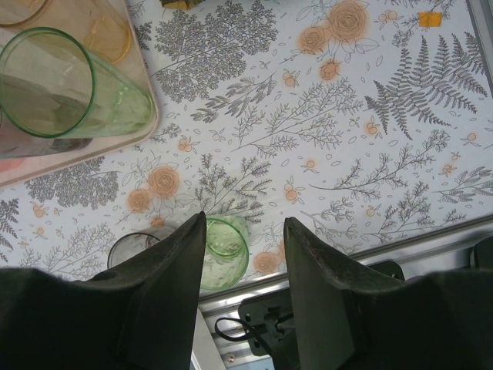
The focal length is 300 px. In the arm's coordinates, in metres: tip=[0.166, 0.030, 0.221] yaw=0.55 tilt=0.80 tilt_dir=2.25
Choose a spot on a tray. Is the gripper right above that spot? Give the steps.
Tray: at (36, 166)
Going straight down, the gripper lands at: (270, 185)
Gap right in the picture ≈ -0.303 m
Gap up in the picture ≈ 0.020 m
Picture right, in the arm's axes = (cos(yaw), sin(yaw)) = (cos(0.55), sin(0.55)) = (0.853, 0.523)
Picture up, in the arm's axes = (-sin(yaw), cos(yaw)) = (-0.523, 0.853)
Move = gap right × picture right + gap up × picture up = -0.303 × (0.853, 0.523) + 0.020 × (-0.523, 0.853) = (-0.269, -0.141) m
Goal = tip + move = (0.166, 0.030) + (-0.269, -0.141) = (-0.103, -0.111) m
Distance to move = √((-0.269)² + (-0.141)²) = 0.304 m
Lined up (within 0.02 m)? 0.304 ≥ 0.02, so no
